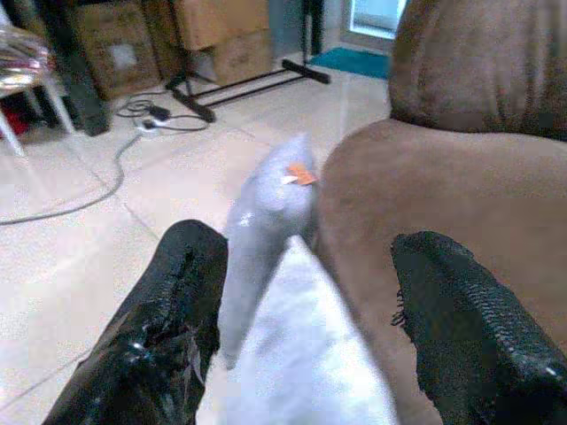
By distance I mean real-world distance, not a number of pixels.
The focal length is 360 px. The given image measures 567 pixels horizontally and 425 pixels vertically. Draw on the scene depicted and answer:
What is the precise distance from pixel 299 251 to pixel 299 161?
0.207 metres

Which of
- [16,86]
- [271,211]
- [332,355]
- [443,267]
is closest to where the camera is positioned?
[443,267]

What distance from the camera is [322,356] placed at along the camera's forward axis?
12.43 inches

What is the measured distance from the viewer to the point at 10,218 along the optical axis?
39.73 inches

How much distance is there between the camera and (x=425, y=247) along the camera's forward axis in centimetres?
8.7

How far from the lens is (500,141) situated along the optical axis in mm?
565

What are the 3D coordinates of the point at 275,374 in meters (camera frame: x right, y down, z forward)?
(-0.009, 0.150, 0.325)

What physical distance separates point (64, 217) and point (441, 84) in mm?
1002

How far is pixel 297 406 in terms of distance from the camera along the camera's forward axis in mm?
290

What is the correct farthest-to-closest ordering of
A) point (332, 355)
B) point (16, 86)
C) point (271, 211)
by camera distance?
point (16, 86), point (271, 211), point (332, 355)

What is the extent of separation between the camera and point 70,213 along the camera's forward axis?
3.340 feet

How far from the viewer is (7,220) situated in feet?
3.288

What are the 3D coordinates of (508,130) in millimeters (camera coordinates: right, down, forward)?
(374, -133, 601)

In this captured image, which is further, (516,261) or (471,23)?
(471,23)

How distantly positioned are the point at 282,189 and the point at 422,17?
345mm

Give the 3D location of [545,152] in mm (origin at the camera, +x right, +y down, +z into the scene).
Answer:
(389, -86, 536)

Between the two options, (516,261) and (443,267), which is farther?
(516,261)

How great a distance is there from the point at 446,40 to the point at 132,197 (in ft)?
2.988

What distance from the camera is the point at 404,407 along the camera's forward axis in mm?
303

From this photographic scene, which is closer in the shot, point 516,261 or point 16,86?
point 516,261

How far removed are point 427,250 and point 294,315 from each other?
0.288 m

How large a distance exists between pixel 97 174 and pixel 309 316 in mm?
1063

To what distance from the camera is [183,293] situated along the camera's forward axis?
0.068 meters
